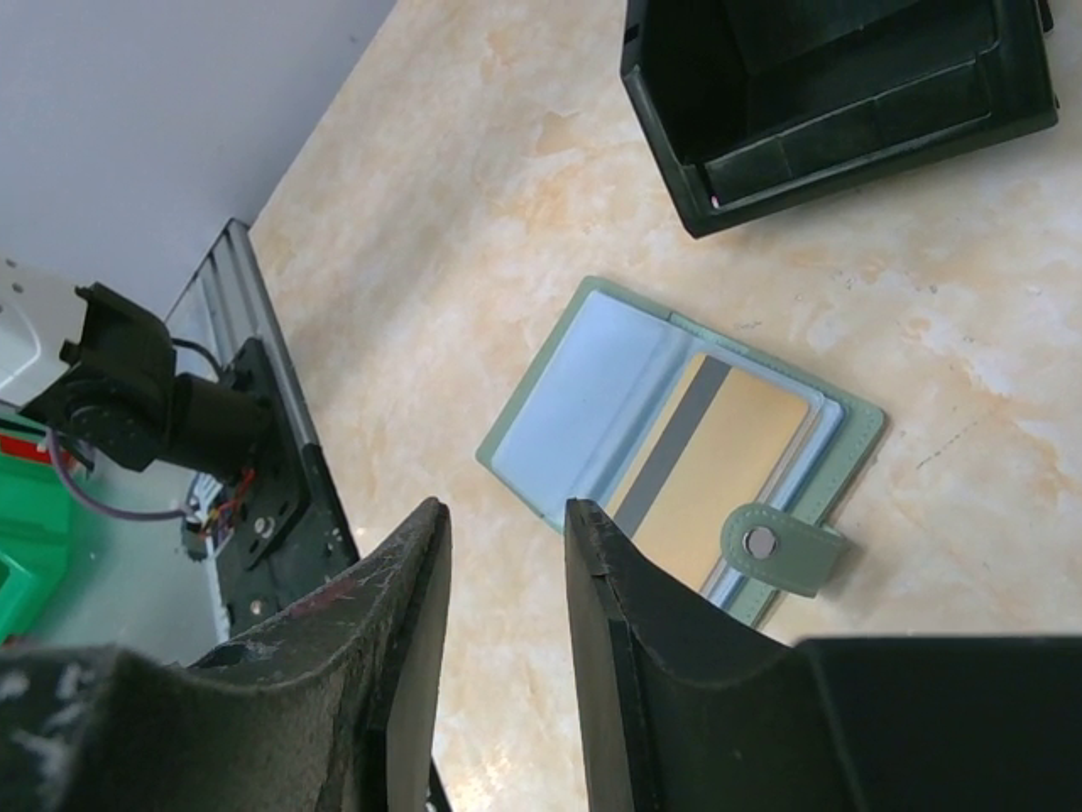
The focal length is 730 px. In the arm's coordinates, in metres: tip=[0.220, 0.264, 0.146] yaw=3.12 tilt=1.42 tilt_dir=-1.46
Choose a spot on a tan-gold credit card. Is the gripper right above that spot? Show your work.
Tan-gold credit card: pixel (731, 422)
Spot straight below the gripper: (780, 623)
Gap right in the image ≈ -0.002 m
Gap up in the image ≈ 0.070 m
Image right, in the arm's axes = (cos(yaw), sin(yaw)) = (cos(3.12), sin(3.12)) = (-1.000, 0.022)
Image up, in the arm's axes = (-sin(yaw), cos(yaw)) = (-0.022, -1.000)
Move = gap right · image right + gap up · image up = -0.002 · (-1.000, 0.022) + 0.070 · (-0.022, -1.000) = (0.000, -0.070) m
New position = tip + move = (0.220, 0.264) + (0.000, -0.070) = (0.220, 0.194) m
Length of the move = √(0.000² + (-0.070)²) = 0.070 m
Lined up (within 0.02 m)? 0.070 ≥ 0.02, so no
